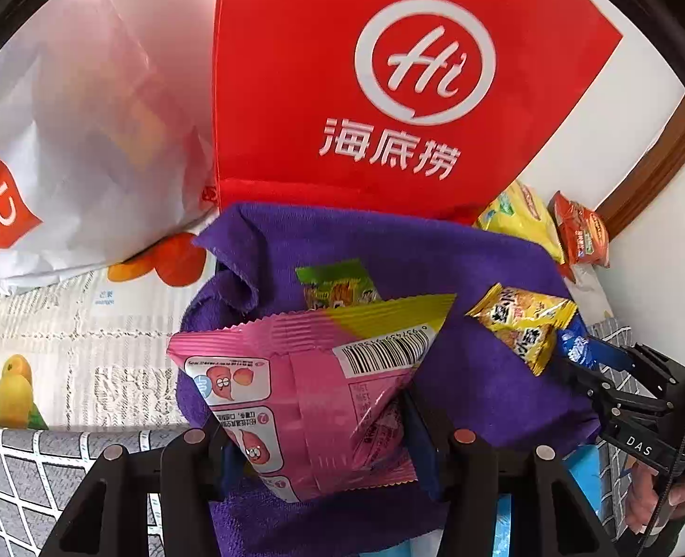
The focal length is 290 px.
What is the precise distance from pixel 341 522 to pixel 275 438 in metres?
0.076

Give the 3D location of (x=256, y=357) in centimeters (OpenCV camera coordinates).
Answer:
(-2.7, 2.4, 8.5)

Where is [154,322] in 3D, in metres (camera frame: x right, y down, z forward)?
(-0.122, 0.026, 0.157)

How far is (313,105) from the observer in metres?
0.140

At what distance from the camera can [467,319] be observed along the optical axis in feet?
0.711

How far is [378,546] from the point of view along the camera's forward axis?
0.092m

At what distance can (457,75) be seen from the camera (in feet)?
0.413

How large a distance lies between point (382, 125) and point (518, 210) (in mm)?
212

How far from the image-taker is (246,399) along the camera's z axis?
0.249ft

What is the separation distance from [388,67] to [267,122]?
7.4 centimetres

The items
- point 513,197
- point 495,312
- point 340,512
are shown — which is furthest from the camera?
point 513,197

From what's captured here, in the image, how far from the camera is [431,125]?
15.8cm

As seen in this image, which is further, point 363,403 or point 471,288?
point 471,288

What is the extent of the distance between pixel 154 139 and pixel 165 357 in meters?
0.136

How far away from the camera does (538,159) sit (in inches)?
12.52

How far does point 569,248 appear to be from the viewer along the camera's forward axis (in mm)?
357

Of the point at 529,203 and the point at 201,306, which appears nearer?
the point at 201,306

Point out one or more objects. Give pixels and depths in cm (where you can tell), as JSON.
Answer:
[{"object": "pink snack packet", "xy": [306, 394], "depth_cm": 8.0}, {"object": "green packet", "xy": [338, 286]}, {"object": "white bag", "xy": [75, 135]}, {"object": "purple towel", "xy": [465, 271], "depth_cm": 24.3}]
